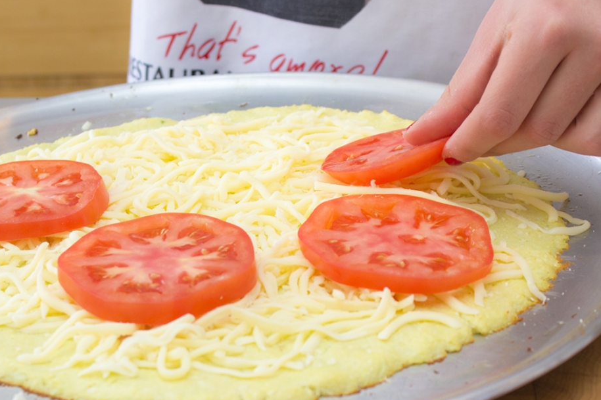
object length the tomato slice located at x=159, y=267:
8 cm
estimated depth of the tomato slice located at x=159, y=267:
47 cm
